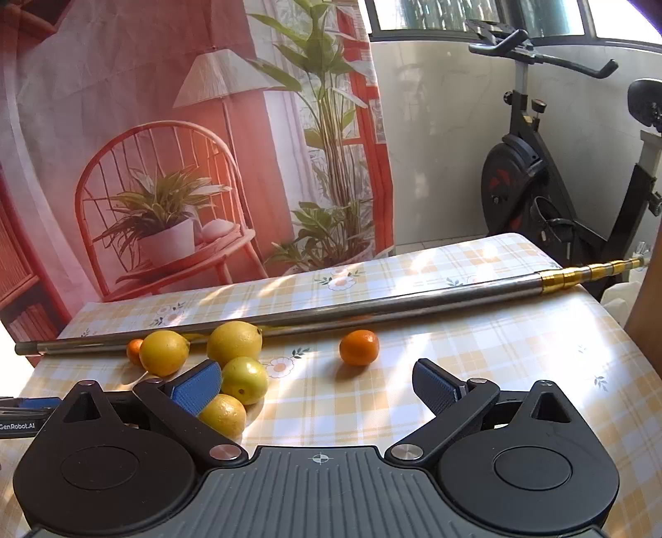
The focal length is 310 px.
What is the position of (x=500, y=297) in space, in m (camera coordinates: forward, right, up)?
(0.320, 0.217, -0.009)

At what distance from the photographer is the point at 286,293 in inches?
17.50

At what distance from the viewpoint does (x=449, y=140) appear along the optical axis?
1171 millimetres

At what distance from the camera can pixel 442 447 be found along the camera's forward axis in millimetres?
59

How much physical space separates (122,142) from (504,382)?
76.2 cm

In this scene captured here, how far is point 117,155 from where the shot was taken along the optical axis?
0.51 metres

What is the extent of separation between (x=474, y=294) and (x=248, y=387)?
0.26 meters

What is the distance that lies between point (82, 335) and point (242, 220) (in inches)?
18.59

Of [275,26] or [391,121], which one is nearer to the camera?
[275,26]

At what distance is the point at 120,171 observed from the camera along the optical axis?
1.749 ft

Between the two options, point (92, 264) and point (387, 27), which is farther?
point (387, 27)

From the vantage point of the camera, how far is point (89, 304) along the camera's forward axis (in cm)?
56.7

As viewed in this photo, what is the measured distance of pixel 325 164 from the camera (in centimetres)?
81.3

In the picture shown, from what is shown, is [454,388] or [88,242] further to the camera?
[88,242]

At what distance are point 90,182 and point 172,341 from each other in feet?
1.53

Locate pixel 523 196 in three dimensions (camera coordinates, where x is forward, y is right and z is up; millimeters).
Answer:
(862, 715, 321)

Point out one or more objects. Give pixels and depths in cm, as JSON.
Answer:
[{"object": "exercise bike", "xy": [538, 174], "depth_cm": 75.2}, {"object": "lone small orange", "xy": [358, 347], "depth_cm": 29.1}, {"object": "yellow-green fruits", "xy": [243, 379], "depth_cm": 27.0}]

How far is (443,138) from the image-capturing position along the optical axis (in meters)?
1.17
